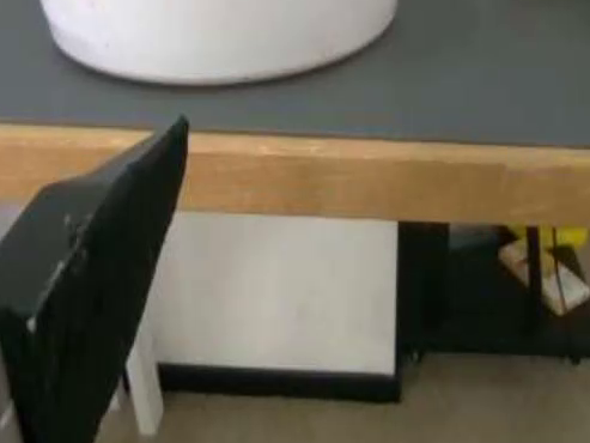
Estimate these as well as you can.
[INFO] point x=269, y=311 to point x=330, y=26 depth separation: 91.8 cm.
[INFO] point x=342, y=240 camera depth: 111.8 cm.
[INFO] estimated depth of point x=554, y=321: 126.8 cm.
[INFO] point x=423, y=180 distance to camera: 24.0 cm.
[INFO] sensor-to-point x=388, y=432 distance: 119.0 cm.
